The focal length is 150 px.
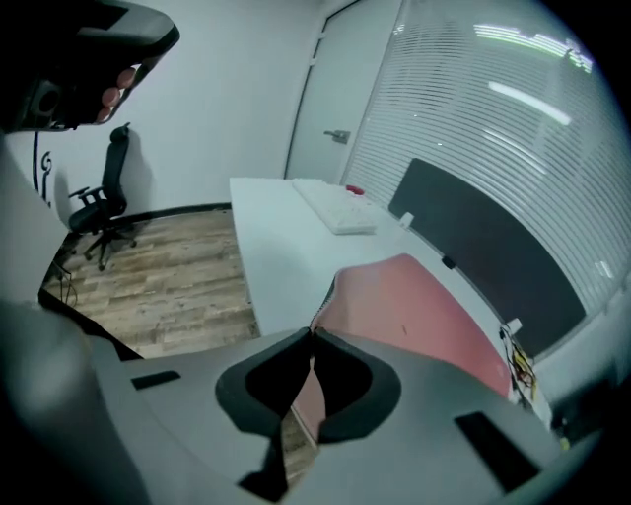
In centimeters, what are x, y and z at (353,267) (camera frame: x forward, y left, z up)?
(25.6, -6.7, -2.3)

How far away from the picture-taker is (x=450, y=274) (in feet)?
1.135

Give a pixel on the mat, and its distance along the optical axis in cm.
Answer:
(419,317), 20.5 cm

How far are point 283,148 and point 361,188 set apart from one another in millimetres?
1134

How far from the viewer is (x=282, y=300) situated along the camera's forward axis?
0.592ft

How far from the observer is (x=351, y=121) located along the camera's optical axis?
25.30 inches

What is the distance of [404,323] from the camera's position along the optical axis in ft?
0.629

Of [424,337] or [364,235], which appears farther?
[364,235]

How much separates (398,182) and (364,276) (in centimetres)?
50.0

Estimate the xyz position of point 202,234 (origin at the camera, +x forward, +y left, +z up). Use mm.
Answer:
(1193, 1049, 190)

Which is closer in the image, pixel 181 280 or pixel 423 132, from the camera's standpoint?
pixel 423 132

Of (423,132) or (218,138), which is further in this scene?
(218,138)

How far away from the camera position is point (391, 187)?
555 millimetres

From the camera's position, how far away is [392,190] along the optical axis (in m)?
0.554

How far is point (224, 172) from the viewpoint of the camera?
4.104 ft

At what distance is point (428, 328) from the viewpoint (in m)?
0.190

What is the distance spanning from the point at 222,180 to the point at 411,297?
1.763 meters

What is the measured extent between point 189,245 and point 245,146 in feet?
3.419
